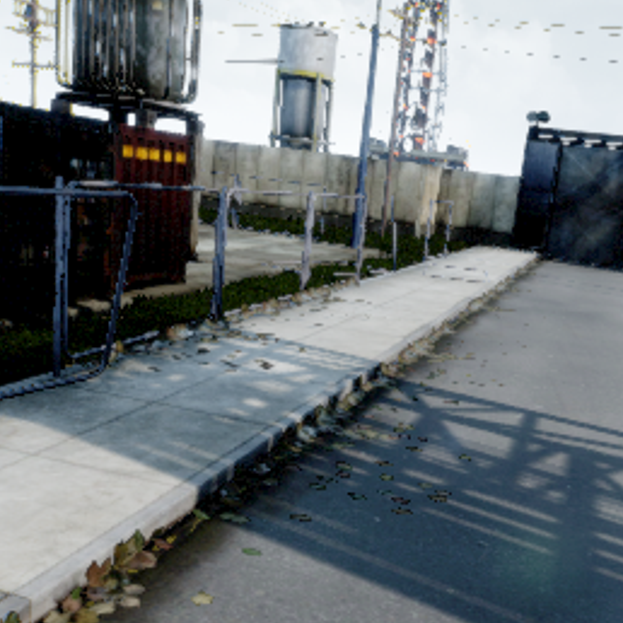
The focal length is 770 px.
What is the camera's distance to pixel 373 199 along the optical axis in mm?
38433

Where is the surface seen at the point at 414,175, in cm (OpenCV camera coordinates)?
(513, -647, 3755)

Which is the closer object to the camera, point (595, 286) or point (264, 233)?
point (595, 286)

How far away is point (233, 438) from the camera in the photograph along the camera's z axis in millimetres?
7553

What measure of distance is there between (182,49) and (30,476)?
14.5 m

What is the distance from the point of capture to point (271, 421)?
8163 mm

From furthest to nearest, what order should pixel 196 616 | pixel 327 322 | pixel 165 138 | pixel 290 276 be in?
pixel 290 276
pixel 165 138
pixel 327 322
pixel 196 616

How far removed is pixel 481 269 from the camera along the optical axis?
88.4 ft

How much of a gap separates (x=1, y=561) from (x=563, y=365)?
10.4 metres

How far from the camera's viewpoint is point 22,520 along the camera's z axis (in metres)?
5.56

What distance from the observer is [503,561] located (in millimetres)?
5787

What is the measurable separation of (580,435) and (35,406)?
6.20 metres

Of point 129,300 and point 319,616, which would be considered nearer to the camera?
point 319,616

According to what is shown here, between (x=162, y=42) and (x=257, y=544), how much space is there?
15028 millimetres

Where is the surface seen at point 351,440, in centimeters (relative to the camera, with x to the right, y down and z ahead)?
(47, 143, 835)

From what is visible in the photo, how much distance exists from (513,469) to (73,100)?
566 inches

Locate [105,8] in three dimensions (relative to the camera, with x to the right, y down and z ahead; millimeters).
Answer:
(-4485, -6719, 18661)

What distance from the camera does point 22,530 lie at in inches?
213

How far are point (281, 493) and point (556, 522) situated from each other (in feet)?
8.10

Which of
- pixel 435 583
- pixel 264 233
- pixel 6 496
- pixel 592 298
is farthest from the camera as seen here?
pixel 264 233

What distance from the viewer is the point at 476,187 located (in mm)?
39704

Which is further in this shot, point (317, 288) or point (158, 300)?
point (317, 288)

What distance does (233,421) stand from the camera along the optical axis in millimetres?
8064
